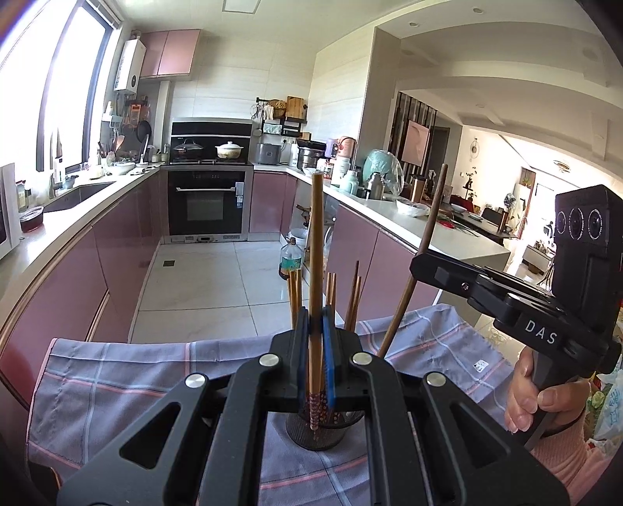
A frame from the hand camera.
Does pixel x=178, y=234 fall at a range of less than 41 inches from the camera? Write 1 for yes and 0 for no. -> 0
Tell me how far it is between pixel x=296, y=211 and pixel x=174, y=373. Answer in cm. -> 197 centimetres.
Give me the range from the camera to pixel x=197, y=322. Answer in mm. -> 1320 millimetres.
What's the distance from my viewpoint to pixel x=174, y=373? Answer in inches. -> 11 inches.
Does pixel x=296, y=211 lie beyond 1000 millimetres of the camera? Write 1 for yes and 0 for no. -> 1
